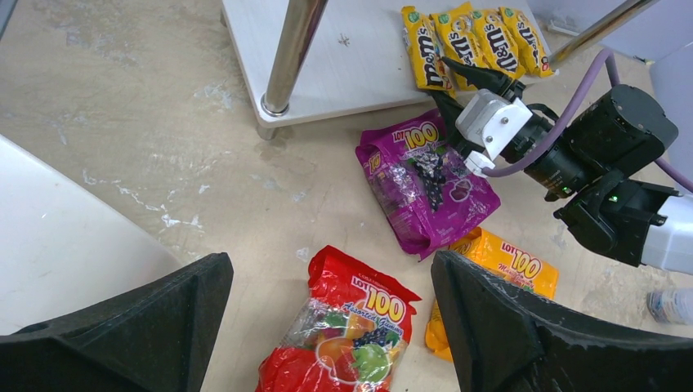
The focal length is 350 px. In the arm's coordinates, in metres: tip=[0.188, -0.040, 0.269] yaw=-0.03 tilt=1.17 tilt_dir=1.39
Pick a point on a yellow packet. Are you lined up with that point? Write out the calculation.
Yellow packet: pixel (431, 77)
Spot straight below the gripper: (260, 290)
Gap right in the image: about 0.172 m
Gap up in the image: about 0.250 m
Image right, in the arm's axes = (cos(yaw), sin(yaw)) = (cos(-0.03), sin(-0.03)) = (1.000, -0.030)
Image up, in the arm's axes = (-sin(yaw), cos(yaw)) = (0.030, 1.000)
Move = gap right * image right + gap up * image up = 0.172 * (1.000, -0.030) + 0.250 * (0.030, 1.000) = (0.179, 0.245) m
Goal = tip + move = (0.188, -0.040) + (0.179, 0.245) = (0.367, 0.205) m
Distance to move = sqrt(0.179^2 + 0.245^2) = 0.303 m
Lined up (within 0.02 m)? 0.303 >= 0.02, so no
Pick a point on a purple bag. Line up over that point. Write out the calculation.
Purple bag: pixel (436, 200)
Spot straight below the gripper: (260, 290)
Gap right in the image: about 0.199 m
Gap up in the image: about 0.111 m
Image right, in the arm's axes = (cos(yaw), sin(yaw)) = (cos(-0.03), sin(-0.03)) = (1.000, -0.030)
Image up, in the arm's axes = (-sin(yaw), cos(yaw)) = (0.030, 1.000)
Move = gap right * image right + gap up * image up = 0.199 * (1.000, -0.030) + 0.111 * (0.030, 1.000) = (0.202, 0.105) m
Goal = tip + move = (0.188, -0.040) + (0.202, 0.105) = (0.390, 0.065) m
Distance to move = sqrt(0.202^2 + 0.105^2) = 0.228 m
Lined up before the move (within 0.02 m)? 0.228 >= 0.02, so no
